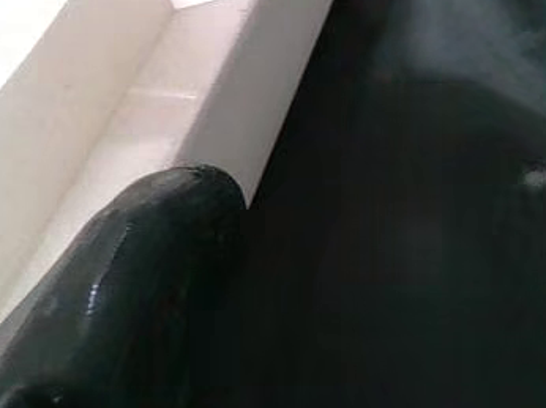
- pixel (125, 207) range from camera: 79 mm
- pixel (538, 109) range from camera: 157 mm
- pixel (95, 54) range from camera: 172 mm
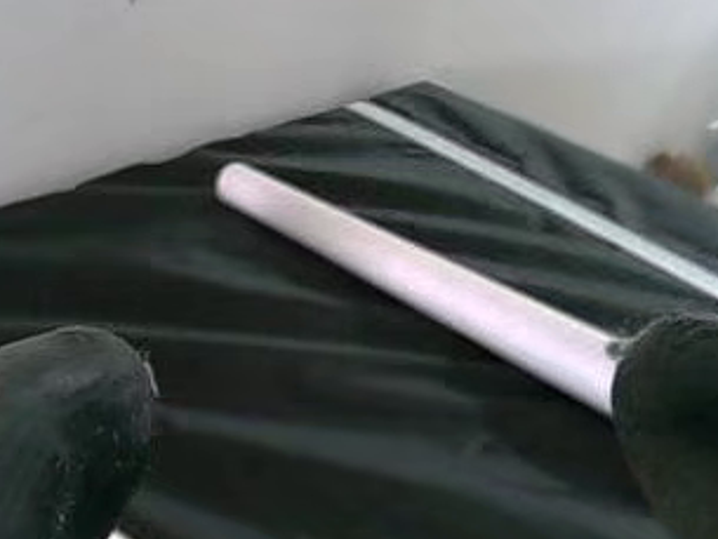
- pixel (667, 509) range from camera: 94 mm
- pixel (97, 401) range from camera: 82 mm
- pixel (669, 495) range from camera: 92 mm
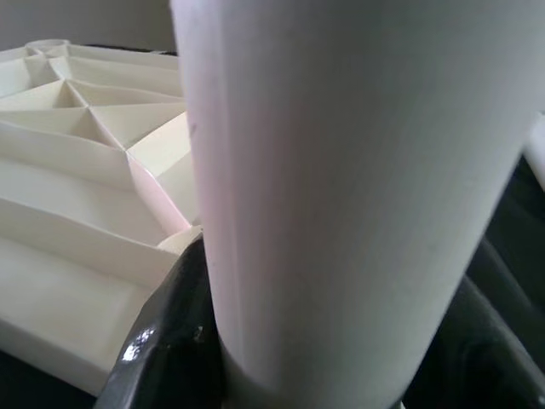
- pixel (370, 394) range from camera: 55 mm
- pixel (219, 373) range from camera: 62 mm
- pixel (352, 376) range from camera: 53 mm
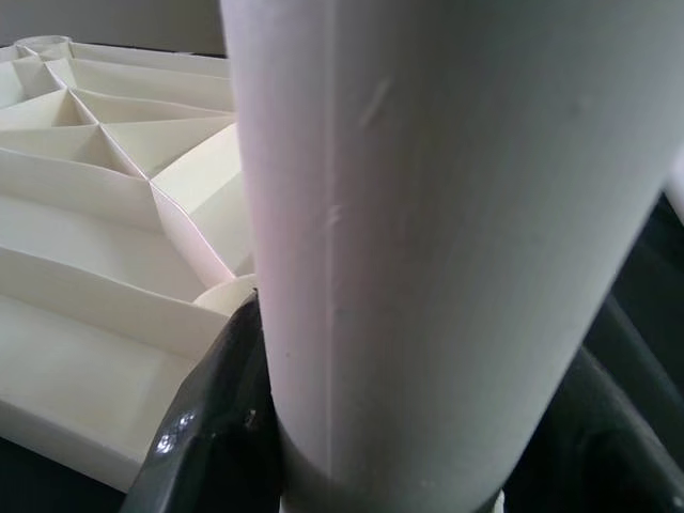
- pixel (426, 188) range from camera: 43 mm
- pixel (414, 468) range from camera: 54 mm
- pixel (430, 153) range from camera: 41 mm
